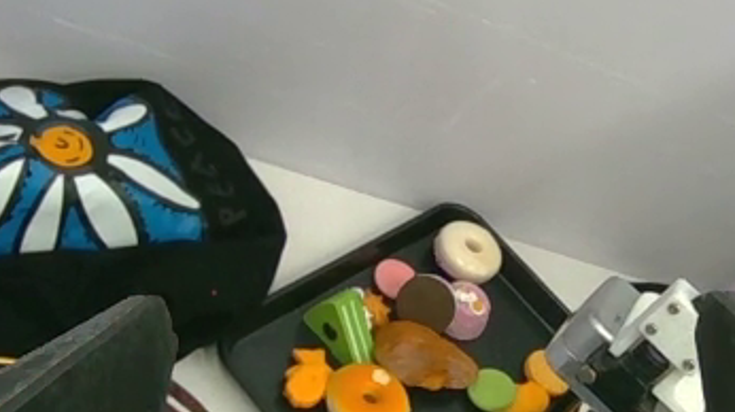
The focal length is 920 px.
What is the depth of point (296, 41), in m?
0.794
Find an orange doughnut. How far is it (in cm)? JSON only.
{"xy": [366, 402], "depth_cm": 73.7}
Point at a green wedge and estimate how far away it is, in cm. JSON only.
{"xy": [340, 323], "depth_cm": 77.2}
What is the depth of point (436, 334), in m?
0.815
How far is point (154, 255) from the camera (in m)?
0.692
